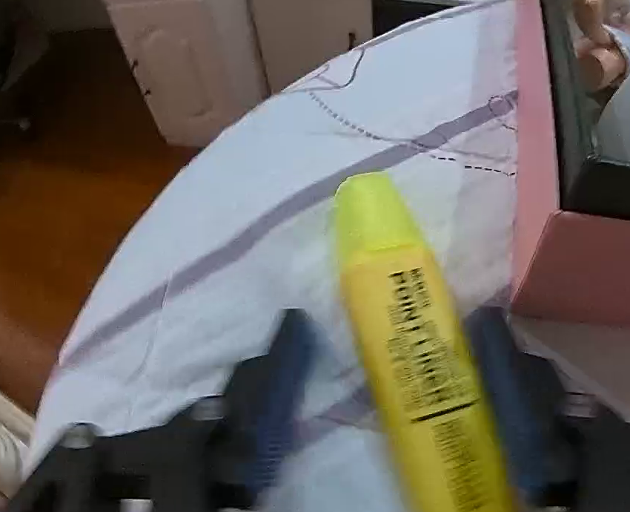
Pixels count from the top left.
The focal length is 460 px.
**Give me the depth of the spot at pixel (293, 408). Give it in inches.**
approx. 4.0 inches

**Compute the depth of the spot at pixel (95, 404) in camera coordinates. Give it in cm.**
approx. 11.6 centimeters

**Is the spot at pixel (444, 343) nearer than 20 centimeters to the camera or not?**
yes

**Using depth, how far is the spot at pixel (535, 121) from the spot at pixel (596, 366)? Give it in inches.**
approx. 2.7 inches

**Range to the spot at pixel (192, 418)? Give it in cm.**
approx. 8.3 centimeters

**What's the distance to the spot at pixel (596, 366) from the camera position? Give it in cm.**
approx. 10.1 centimeters

